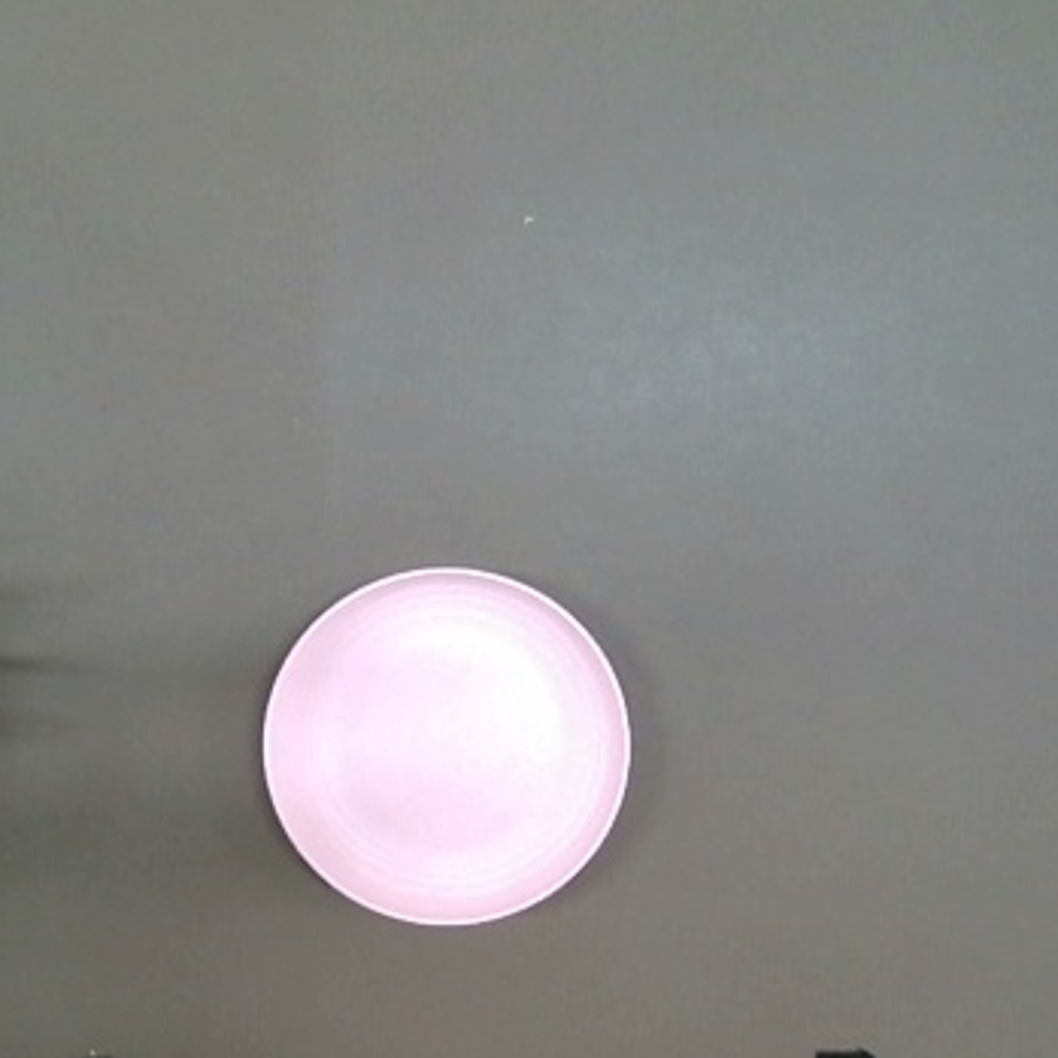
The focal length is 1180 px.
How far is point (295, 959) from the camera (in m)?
0.672
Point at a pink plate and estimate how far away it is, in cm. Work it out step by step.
Position in the image: (450, 713)
Endpoints: (265, 747), (629, 747)
Size in the image = 629 - 265 = 364 px
Actual size ≈ 19.7 cm
Distance from the camera = focal length · actual size / size in the image = 1180 · 19.7 / 364 = 63.9 cm
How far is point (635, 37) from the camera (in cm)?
61.1
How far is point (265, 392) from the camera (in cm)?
62.8
